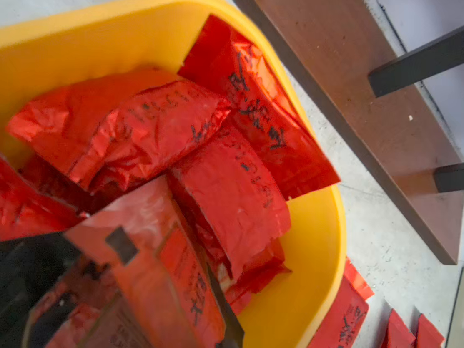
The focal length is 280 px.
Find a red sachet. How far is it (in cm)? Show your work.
Position in the image: (226, 64)
Edge pixels: (198, 36), (326, 186)
Size in the image = √((326 - 198)² + (186 - 36)²) = 197 px
Actual size ≈ 10.6 cm
Depth = focal length × actual size / size in the image = 280 × 10.6 / 197 = 15.1 cm
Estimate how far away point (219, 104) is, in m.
0.140
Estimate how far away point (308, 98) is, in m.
0.270
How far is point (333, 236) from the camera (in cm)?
16.6
